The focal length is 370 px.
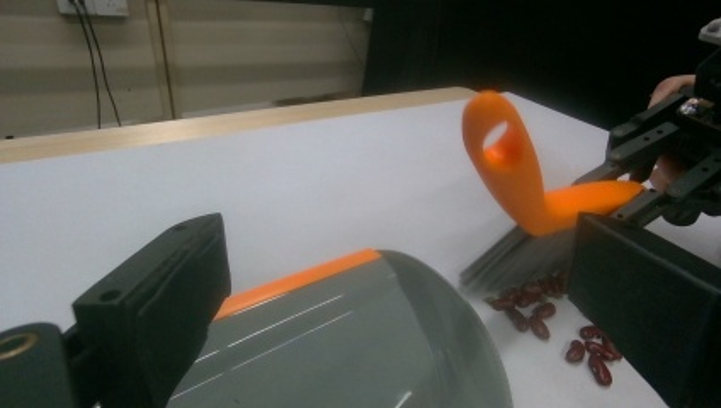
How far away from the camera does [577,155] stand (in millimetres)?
477

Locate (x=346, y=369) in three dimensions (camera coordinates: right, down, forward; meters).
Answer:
(-0.008, 0.083, 0.185)

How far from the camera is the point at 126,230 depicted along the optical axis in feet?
0.816

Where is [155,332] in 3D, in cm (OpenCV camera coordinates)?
(-3.2, 2.0, 5.8)

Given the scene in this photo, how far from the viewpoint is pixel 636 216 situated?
0.708 ft

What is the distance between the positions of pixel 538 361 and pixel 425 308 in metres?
0.069

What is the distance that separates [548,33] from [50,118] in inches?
58.83

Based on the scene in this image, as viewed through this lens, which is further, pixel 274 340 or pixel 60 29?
pixel 60 29

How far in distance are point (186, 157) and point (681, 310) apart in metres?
0.354

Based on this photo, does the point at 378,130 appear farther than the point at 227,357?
Yes

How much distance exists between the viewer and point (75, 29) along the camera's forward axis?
1.057m

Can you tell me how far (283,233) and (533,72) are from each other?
1.085 meters

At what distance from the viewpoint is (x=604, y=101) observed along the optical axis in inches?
36.20

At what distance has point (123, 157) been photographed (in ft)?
1.054

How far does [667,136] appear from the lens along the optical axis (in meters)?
0.238

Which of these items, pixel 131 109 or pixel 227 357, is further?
pixel 131 109

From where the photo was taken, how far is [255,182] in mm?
319

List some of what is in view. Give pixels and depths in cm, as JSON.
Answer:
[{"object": "beans", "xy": [539, 327], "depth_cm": 22.5}]
